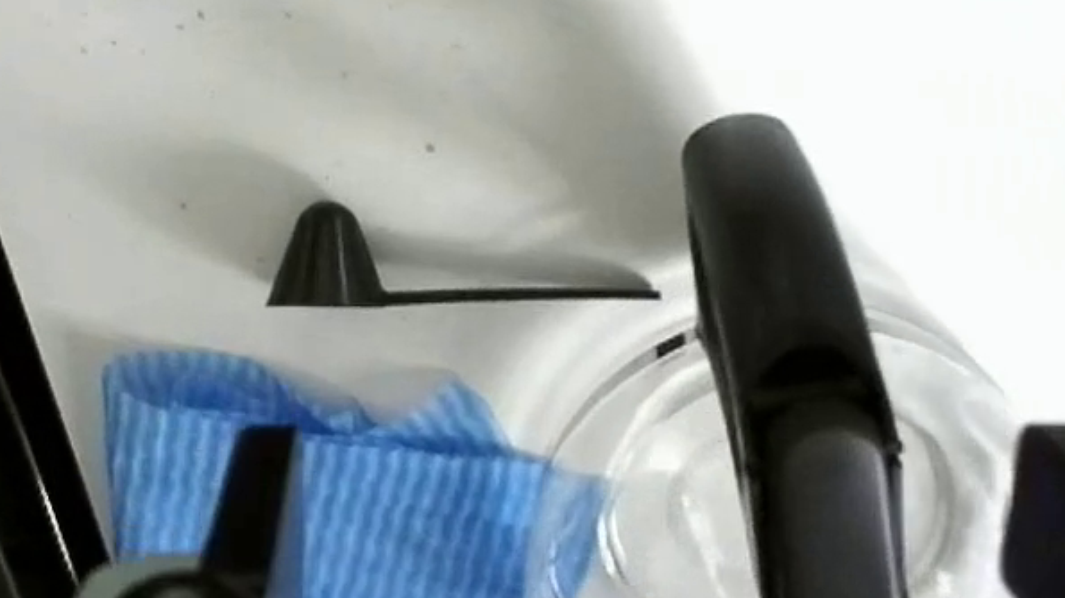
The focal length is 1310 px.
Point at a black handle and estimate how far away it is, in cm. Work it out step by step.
Position in the image: (781, 310)
Edges: (732, 451), (891, 415)
Apparent size = √((891 − 732)² + (451 − 415)²) = 163 px
Actual size ≈ 3.1 cm
Distance = focal length × actual size ÷ apparent size = 1310 × 3.1 ÷ 163 = 24.9 cm
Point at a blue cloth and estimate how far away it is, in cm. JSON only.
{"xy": [414, 486], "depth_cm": 40.8}
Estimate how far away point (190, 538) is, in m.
0.422
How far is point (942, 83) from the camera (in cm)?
34.7
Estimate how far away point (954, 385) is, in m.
0.382
